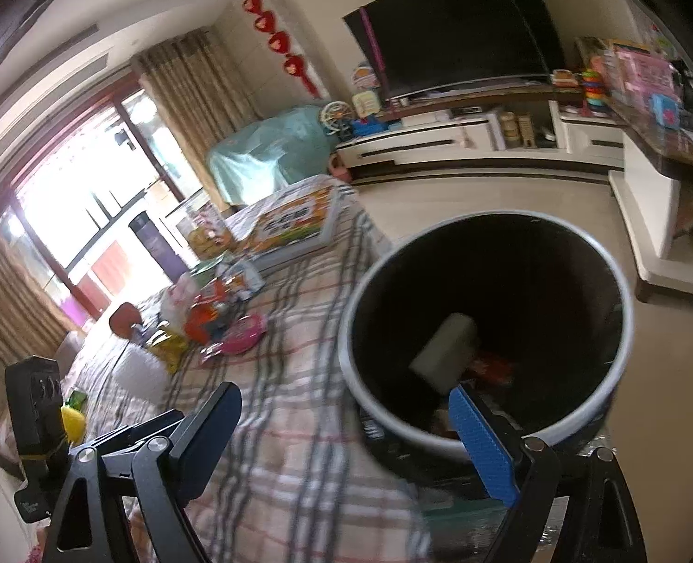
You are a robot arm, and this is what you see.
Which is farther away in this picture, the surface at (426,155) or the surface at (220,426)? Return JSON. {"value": "surface at (426,155)"}
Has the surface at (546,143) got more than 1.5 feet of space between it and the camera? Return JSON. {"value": true}
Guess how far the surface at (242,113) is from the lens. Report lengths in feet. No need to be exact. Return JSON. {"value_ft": 8}
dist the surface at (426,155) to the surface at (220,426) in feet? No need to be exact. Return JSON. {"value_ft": 6}
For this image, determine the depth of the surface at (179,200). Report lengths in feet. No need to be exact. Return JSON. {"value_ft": 8}
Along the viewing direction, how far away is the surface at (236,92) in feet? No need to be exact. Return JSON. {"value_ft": 8}
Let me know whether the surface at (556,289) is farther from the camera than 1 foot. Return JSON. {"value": false}
